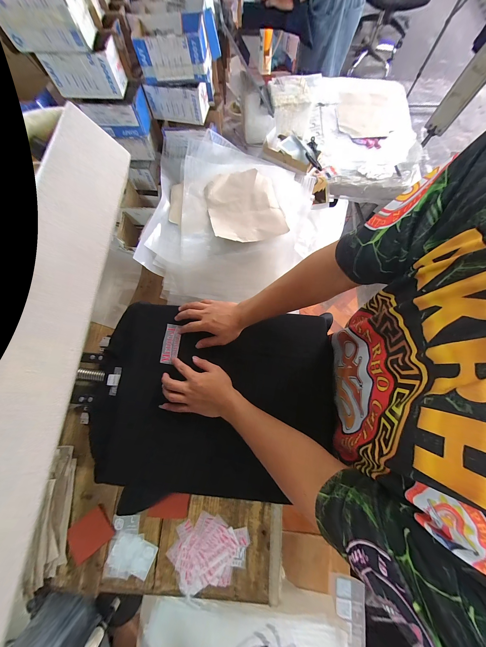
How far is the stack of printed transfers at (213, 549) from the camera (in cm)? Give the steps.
Edges: (202, 511), (202, 590)
Real size ≈ 18.5 cm
Size in pixels = 590 - 511 = 79 px
Focal length ≈ 210 px
Distance = focal length * real size / size in pixels = 210 * 18.5 / 79 = 49.2 cm
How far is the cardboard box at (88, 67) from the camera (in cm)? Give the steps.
Edges: (41, 64), (122, 64)
Real size ≈ 18.4 cm
Size in pixels = 122 - 41 = 81 px
Distance = focal length * real size / size in pixels = 210 * 18.4 / 81 = 47.7 cm
